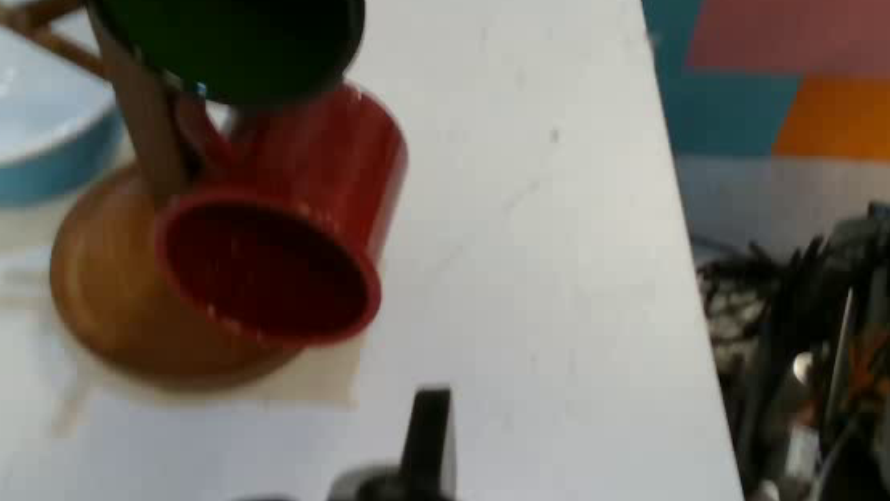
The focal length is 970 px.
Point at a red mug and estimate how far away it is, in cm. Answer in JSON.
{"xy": [272, 244], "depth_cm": 49.2}
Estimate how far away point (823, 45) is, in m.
1.186
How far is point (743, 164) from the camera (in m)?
1.367
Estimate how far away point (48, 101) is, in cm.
58.7
